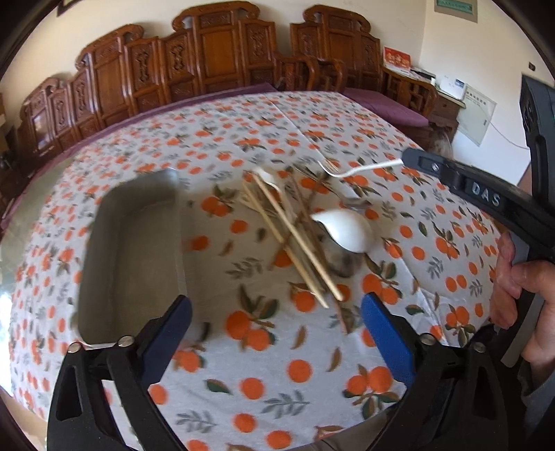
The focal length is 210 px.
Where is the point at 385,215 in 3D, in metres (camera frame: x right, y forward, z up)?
(0.149, 0.265, 0.029)

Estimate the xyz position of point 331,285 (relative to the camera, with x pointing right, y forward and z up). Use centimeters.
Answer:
(5.2, 19.8, -4.7)

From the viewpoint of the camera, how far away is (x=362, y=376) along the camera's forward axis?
0.485ft

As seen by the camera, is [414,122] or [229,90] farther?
[229,90]

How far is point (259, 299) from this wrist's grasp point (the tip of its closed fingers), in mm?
72

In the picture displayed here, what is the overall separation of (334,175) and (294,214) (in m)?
0.112

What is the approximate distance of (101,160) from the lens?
1.271 ft

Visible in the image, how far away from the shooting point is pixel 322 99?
0.577 metres

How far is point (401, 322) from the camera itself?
0.261ft

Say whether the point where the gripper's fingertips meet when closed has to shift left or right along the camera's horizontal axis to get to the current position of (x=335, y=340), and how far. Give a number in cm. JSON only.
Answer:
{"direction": "right", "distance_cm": 5.3}

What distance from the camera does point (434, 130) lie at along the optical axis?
1129 millimetres

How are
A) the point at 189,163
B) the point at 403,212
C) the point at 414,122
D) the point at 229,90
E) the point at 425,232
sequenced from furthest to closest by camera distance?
1. the point at 229,90
2. the point at 414,122
3. the point at 189,163
4. the point at 403,212
5. the point at 425,232

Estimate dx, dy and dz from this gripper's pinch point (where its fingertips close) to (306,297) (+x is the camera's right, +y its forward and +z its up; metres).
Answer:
(0.028, 0.067, -0.024)

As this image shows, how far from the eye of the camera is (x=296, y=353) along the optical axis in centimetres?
16.4

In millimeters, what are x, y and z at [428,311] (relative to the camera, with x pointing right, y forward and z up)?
(165, 180, -82)

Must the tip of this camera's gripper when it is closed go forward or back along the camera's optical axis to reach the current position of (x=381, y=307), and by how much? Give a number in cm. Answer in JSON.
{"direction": "back", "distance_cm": 3.7}

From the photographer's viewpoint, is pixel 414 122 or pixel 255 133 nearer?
pixel 255 133

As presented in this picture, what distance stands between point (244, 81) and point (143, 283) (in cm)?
128.4

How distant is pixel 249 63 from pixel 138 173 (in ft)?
3.633

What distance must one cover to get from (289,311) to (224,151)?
0.300m

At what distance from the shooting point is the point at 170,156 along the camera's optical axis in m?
0.357

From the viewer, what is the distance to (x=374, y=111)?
80.3cm

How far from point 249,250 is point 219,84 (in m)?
1.234

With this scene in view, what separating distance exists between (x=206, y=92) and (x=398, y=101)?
1245 millimetres

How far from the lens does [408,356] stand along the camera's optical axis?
0.061m

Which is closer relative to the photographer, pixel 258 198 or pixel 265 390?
pixel 265 390

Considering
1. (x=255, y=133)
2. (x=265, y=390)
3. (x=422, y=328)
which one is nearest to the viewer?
(x=265, y=390)
